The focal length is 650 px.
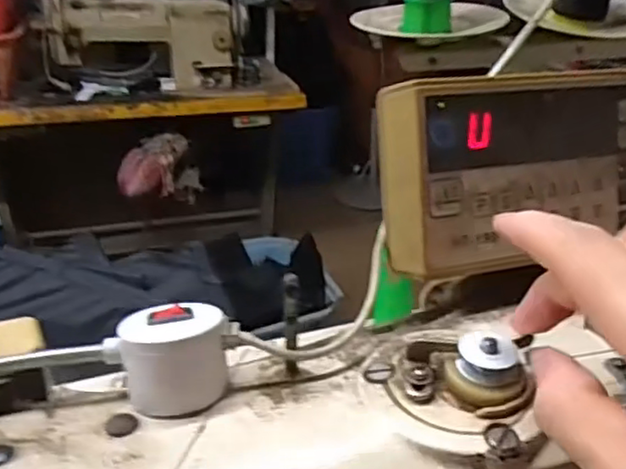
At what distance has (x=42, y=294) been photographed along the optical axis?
0.81 meters

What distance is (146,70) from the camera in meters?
1.64

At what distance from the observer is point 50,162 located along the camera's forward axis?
1.67 metres

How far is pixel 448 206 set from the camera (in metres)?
0.28

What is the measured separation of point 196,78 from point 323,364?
1426 mm

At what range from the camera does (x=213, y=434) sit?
0.22 metres

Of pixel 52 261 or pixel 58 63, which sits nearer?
pixel 52 261

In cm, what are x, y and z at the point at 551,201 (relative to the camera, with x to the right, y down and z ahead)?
(11.0, -1.5, 29.7)

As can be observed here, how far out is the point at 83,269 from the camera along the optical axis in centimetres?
86.2

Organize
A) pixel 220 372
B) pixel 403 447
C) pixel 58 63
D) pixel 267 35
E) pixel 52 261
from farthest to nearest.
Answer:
pixel 267 35 → pixel 58 63 → pixel 52 261 → pixel 220 372 → pixel 403 447

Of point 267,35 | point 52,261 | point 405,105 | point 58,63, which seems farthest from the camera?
point 267,35

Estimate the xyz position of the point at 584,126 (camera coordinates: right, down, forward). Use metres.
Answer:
(0.126, -0.050, 0.298)

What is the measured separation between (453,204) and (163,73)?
1.48 metres

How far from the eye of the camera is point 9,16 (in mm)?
1386

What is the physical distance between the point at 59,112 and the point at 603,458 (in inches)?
56.82

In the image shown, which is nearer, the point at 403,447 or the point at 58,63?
the point at 403,447

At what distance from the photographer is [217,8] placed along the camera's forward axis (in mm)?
1544

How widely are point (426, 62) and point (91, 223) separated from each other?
144.3cm

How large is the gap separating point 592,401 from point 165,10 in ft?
4.99

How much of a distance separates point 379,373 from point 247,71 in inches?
57.81

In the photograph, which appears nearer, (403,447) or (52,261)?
(403,447)

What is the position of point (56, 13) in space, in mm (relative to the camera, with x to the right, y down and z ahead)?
(-567, -488, 1463)

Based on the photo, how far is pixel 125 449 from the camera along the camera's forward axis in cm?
21.1
